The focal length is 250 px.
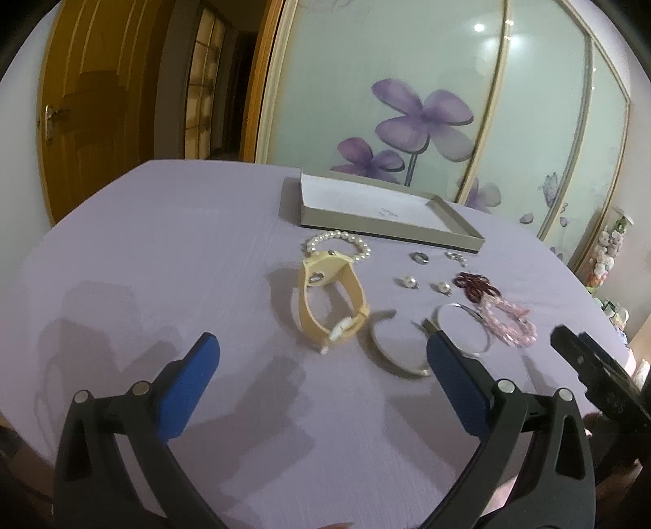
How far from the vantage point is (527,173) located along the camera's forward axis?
89.0 cm

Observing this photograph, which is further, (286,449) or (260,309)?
(260,309)

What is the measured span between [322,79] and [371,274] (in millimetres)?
733

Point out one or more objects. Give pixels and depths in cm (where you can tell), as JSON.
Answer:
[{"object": "pearl bracelet", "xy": [340, 242]}, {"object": "thin bangle", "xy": [466, 332]}, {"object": "cream watch", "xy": [332, 299], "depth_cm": 21.5}, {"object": "open cuff", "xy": [393, 352], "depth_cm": 18.0}, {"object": "tray", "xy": [387, 228], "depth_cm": 31.8}]

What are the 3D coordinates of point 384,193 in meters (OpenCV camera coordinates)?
(0.119, -0.143, 0.477)

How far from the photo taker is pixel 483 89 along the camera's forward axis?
644 mm

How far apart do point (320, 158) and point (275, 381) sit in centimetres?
81.7

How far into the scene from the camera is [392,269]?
0.27 metres

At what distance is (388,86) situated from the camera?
0.67 meters

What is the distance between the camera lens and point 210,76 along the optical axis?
2208 mm

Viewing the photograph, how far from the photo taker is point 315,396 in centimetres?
14.1

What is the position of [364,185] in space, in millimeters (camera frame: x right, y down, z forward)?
(79, -157, 469)

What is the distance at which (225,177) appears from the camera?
413 millimetres

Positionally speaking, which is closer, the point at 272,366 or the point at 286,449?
the point at 286,449

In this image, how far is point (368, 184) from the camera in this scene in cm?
47.0

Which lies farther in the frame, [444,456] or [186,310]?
[186,310]

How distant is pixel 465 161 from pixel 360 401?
1027 millimetres

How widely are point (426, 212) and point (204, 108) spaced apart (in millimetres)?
3137
